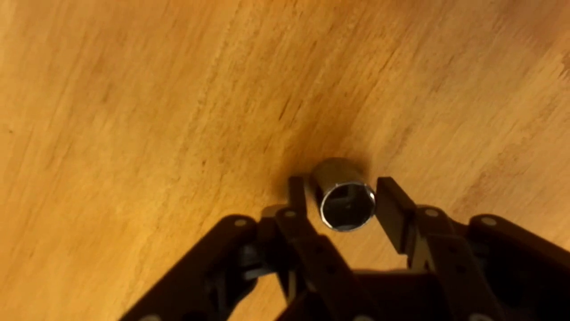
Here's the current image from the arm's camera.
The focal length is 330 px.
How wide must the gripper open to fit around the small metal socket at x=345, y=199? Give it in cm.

2.6 cm.

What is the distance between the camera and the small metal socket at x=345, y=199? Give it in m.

0.158 m.

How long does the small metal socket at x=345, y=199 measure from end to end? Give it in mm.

36 mm.

